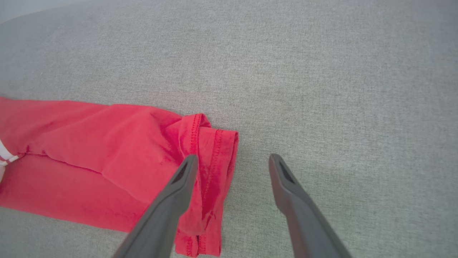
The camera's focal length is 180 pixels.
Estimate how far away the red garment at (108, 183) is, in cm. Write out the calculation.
True span ≈ 12.4 cm
Edges: (101, 227), (121, 104)
Span in the image = √((121 − 101)² + (227 − 104)²) = 125 px
Depth = focal length × true span / span in the image = 180 × 12.4 / 125 = 17.9 cm
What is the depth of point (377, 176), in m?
0.150
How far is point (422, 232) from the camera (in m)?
0.132
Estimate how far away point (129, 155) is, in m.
0.158
